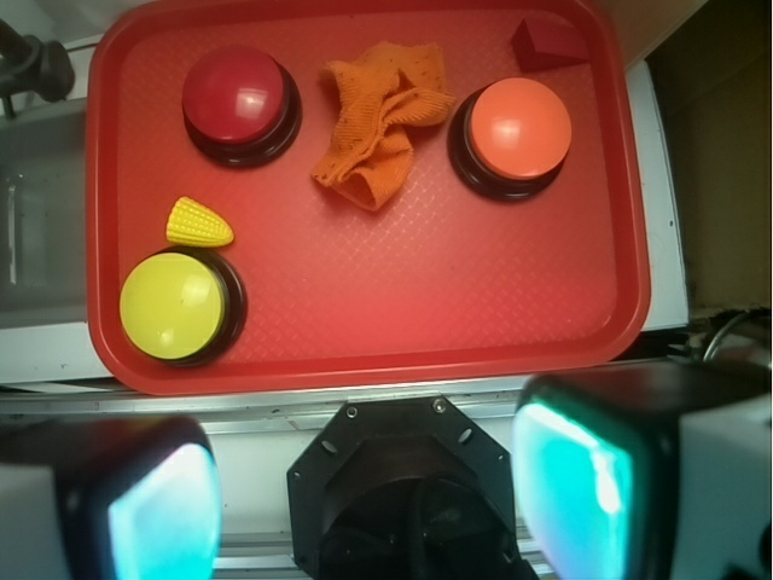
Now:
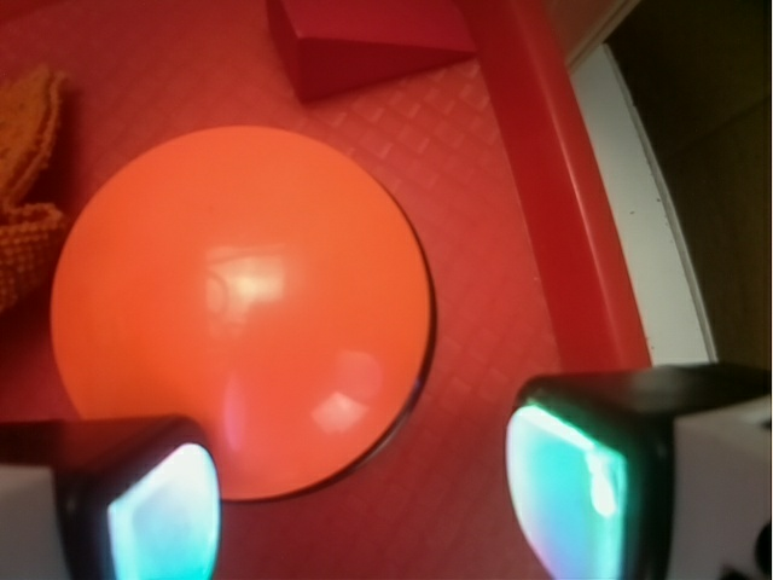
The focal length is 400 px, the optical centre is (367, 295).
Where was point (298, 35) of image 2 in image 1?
[536, 50]
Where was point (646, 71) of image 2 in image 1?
[664, 76]
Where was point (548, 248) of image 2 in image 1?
[606, 139]
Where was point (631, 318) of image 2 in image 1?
[631, 162]
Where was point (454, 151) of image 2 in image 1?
[575, 98]
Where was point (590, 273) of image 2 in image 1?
[619, 146]
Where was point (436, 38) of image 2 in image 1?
[575, 53]
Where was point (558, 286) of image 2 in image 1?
[608, 153]
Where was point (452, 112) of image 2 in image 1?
[576, 83]
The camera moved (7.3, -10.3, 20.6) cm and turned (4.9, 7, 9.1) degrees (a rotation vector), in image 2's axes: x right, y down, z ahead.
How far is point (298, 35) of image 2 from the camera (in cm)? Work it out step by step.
Same point in image 1: (536, 50)
Lens distortion: too large to triangulate
Depth by eye ≈ 9.5 cm
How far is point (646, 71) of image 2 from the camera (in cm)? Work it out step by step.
Same point in image 1: (664, 76)
Lens distortion: too large to triangulate
Depth by eye ≈ 13.5 cm
